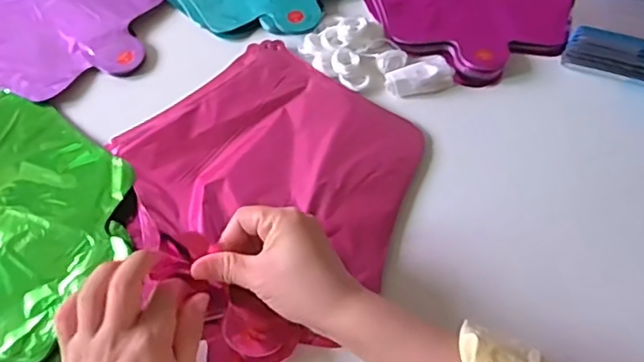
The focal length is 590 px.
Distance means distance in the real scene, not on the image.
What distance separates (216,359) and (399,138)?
0.740 feet

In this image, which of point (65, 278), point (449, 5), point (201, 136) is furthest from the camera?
point (449, 5)

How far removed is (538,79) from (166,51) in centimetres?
34.9

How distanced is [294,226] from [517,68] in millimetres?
277

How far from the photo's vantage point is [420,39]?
0.550 metres

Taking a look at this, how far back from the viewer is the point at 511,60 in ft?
1.747

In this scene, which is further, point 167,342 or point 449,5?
point 449,5

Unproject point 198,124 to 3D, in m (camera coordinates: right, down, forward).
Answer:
(-0.106, -0.050, 0.504)

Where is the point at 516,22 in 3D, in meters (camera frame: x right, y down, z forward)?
(0.182, -0.149, 0.545)

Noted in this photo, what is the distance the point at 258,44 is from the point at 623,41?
1.071 feet

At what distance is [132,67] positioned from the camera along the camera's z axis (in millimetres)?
543

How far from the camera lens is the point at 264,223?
0.396 m

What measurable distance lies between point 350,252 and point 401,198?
60 mm

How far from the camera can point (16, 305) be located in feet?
1.467

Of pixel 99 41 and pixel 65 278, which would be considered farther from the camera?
pixel 99 41

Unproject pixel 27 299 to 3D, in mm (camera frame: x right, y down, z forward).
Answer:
(-222, 88, 448)

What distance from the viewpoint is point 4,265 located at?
45.7 cm

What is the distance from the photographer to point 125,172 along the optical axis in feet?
1.569

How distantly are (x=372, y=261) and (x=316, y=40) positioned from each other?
0.689 ft

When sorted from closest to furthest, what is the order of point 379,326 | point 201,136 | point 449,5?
point 379,326, point 201,136, point 449,5

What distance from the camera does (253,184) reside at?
18.62 inches

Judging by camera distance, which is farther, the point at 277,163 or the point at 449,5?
the point at 449,5

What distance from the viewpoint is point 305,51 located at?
53.2 centimetres
